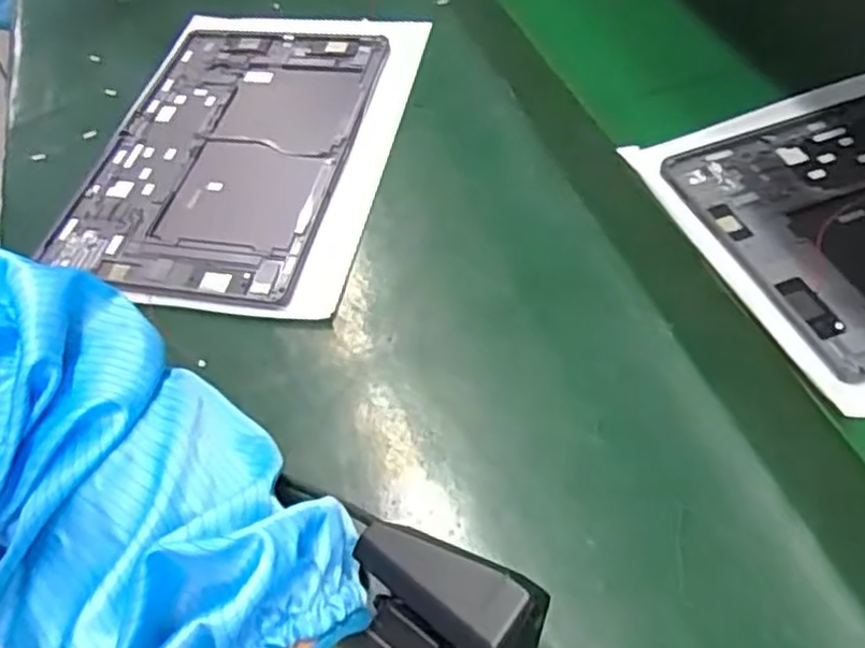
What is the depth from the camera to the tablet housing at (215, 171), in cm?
50.7
